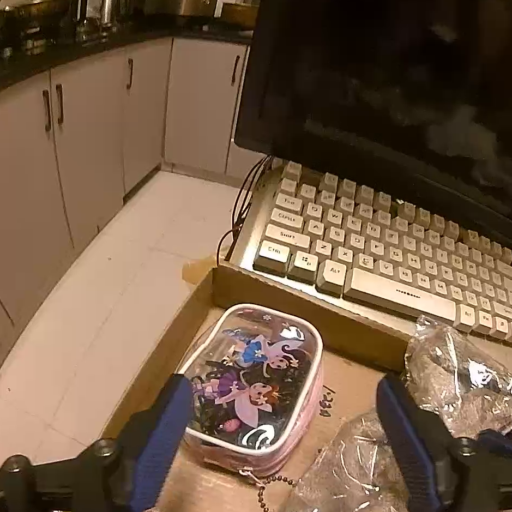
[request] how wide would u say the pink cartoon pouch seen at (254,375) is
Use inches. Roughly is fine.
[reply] About 3 in
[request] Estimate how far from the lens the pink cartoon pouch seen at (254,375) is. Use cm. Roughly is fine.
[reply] About 18 cm
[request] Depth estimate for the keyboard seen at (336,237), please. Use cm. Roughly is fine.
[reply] About 28 cm
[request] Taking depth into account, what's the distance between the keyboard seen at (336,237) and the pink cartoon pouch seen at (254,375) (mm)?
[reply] About 147 mm
